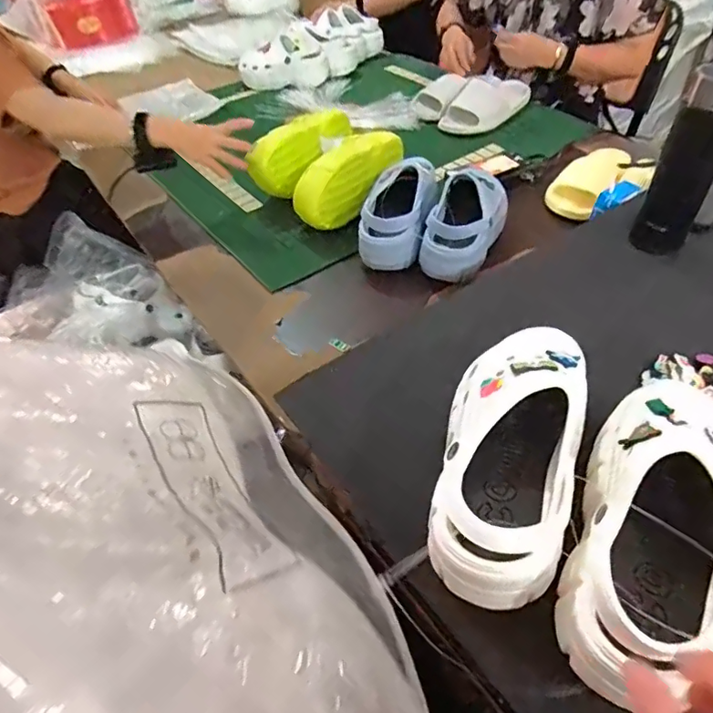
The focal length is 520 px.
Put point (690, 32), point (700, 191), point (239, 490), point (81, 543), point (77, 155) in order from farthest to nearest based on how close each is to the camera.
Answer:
point (690, 32)
point (77, 155)
point (700, 191)
point (239, 490)
point (81, 543)

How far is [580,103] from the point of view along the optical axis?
137.0 centimetres

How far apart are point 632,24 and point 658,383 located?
1.126 meters

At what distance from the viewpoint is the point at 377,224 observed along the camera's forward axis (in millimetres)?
816

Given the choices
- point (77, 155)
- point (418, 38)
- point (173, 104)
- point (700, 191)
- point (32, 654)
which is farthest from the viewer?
point (418, 38)

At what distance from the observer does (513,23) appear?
1278 millimetres

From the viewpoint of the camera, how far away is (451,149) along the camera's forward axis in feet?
3.894

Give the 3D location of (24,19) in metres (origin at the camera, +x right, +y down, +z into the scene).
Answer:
(-1.023, -1.037, 1.611)

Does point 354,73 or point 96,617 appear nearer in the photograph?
point 96,617

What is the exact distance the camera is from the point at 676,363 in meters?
0.534

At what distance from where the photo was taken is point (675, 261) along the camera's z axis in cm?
67.6

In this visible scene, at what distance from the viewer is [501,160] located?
102.7 cm

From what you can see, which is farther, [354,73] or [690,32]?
[690,32]

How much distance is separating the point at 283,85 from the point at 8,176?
691 mm

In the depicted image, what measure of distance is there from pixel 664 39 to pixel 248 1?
129.3 centimetres

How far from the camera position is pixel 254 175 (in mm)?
937

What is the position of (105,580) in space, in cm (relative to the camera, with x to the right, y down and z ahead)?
(-10.6, 9.4, 22.0)

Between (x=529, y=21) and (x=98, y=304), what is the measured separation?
1.172 meters

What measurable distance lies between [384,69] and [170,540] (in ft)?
4.812

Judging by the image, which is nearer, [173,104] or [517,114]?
[517,114]

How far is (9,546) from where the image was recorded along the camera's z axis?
20.2cm

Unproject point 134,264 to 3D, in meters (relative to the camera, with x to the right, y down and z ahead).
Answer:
(-0.433, -0.179, 1.021)

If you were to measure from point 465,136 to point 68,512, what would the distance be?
3.844ft
